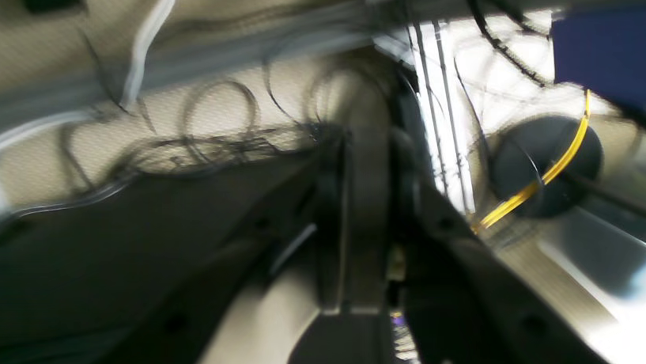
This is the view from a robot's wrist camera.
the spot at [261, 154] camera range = 436 mm
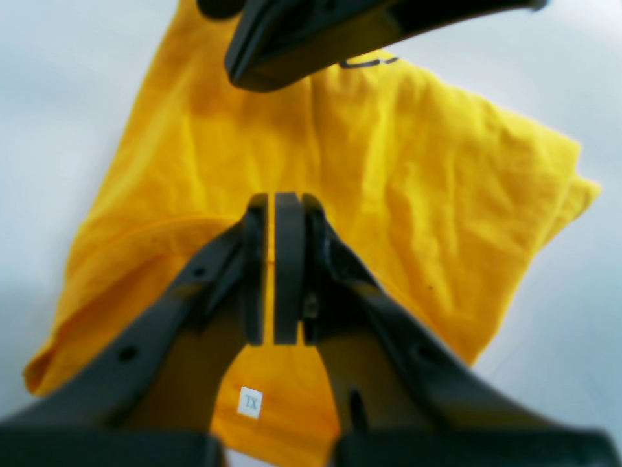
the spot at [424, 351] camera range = 65 mm
